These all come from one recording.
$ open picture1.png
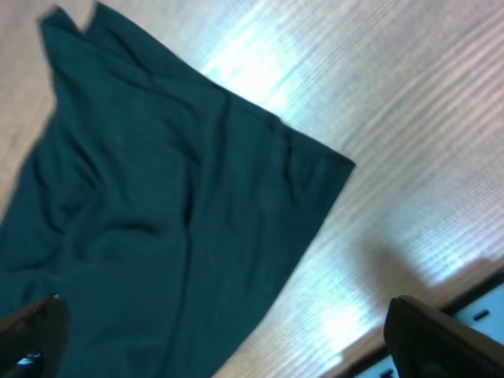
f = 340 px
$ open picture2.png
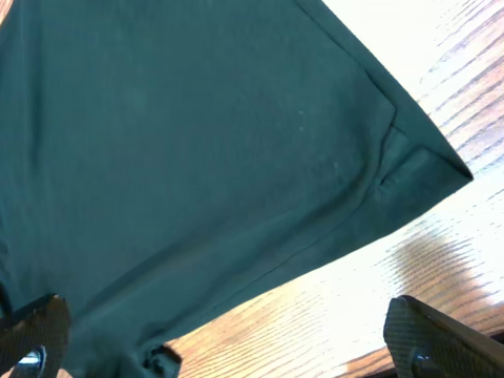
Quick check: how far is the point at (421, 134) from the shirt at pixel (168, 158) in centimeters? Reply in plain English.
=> About 21.8cm, straight-line.
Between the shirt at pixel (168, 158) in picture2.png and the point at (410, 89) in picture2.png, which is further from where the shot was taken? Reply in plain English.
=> It's the shirt at pixel (168, 158) in picture2.png.
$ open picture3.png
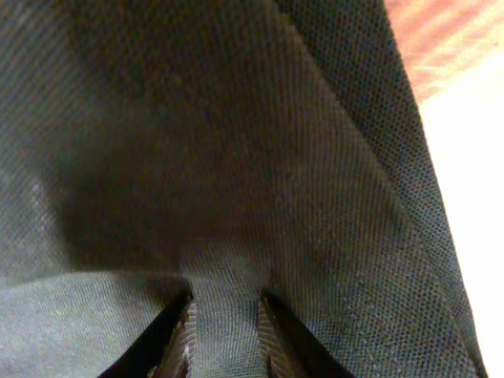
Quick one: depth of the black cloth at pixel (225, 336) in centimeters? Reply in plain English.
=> Depth: 9.7cm.
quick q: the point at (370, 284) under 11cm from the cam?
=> yep
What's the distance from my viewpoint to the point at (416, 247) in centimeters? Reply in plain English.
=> Estimated at 8.5cm.
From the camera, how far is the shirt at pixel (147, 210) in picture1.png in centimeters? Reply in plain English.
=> Approximately 39.8cm.
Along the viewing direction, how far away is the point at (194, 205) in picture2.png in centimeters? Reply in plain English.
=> That's 33.7cm.
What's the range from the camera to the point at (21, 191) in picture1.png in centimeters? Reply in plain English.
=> 41.8cm or so.
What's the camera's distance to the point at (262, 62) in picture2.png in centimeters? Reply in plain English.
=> The camera is 27.2cm from the point at (262, 62) in picture2.png.
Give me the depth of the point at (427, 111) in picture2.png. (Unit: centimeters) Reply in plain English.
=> Close to 24.6cm.
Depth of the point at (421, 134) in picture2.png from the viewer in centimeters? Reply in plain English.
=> It's 25.1cm away.
